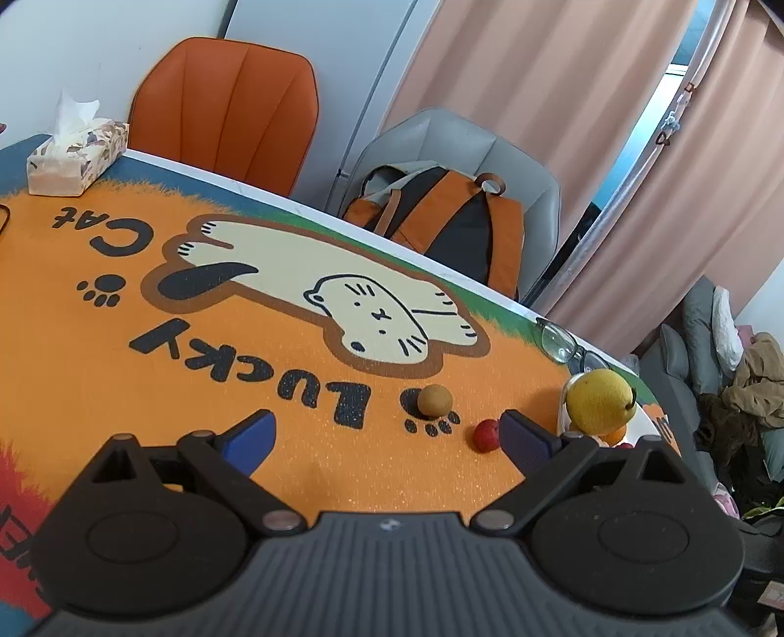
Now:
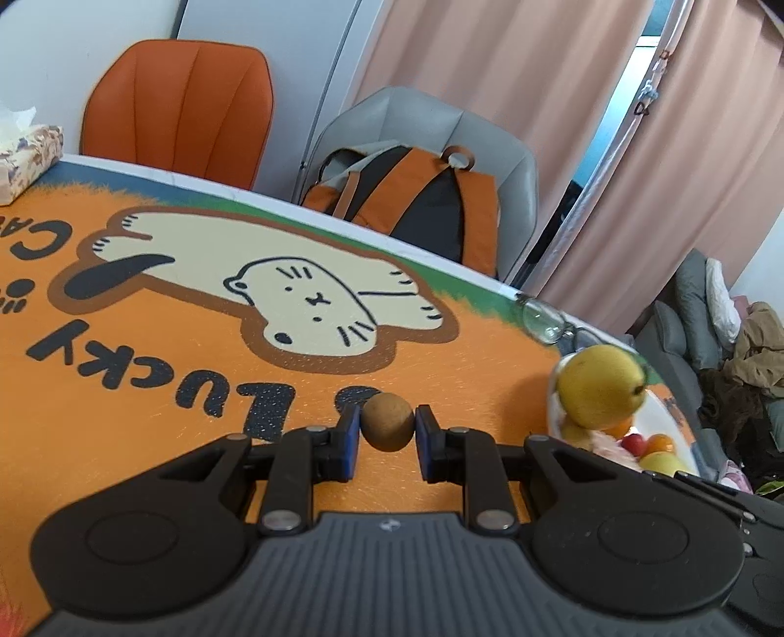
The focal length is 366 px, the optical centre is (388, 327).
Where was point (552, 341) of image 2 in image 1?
[564, 361]
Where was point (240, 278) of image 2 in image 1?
[317, 291]
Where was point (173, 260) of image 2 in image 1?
[256, 270]
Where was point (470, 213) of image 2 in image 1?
[498, 237]
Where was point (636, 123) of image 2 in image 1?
[656, 152]
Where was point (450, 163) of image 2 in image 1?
[482, 188]
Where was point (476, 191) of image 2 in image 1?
[504, 216]
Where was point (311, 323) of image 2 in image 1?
[378, 334]
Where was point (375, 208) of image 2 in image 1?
[414, 226]
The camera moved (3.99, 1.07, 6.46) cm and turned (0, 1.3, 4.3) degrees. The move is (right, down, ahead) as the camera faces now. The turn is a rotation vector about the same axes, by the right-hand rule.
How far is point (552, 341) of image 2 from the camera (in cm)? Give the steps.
Same point in image 1: (564, 361)
Lens distortion: too large to triangulate
Estimated depth ≈ 36.9 cm
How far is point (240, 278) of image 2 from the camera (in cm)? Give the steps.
Same point in image 1: (317, 291)
Lens distortion: too large to triangulate
Estimated depth ≈ 26.8 cm
